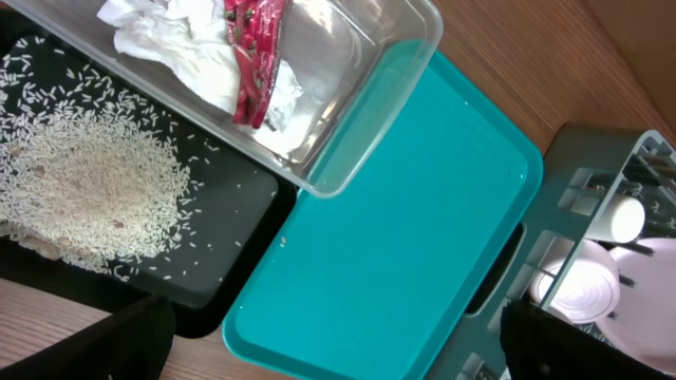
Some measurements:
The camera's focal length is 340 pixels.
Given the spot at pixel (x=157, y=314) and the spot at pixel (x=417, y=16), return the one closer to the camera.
The spot at pixel (x=157, y=314).
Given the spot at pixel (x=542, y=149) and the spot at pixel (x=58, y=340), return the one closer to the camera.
The spot at pixel (x=58, y=340).
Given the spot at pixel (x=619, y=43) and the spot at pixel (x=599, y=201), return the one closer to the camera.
The spot at pixel (x=599, y=201).
